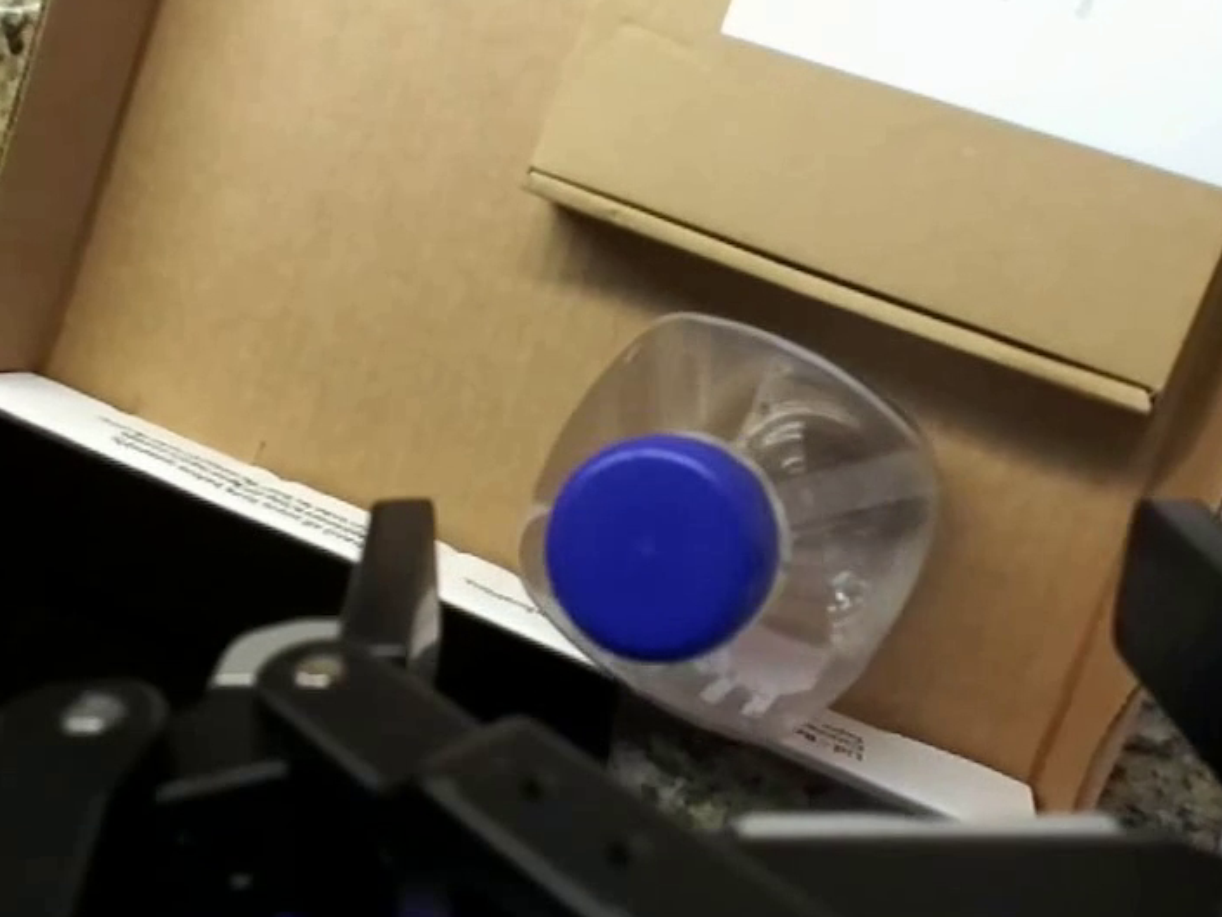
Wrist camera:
Cropping away the half of the image with the part of the smaller cardboard box at (955, 16), which half would be kept, right or left?
=> left
One statement says the smaller cardboard box at (955, 16) is right of the image centre; another says it is left. Which should be rejected, the second or the first?
=> the second
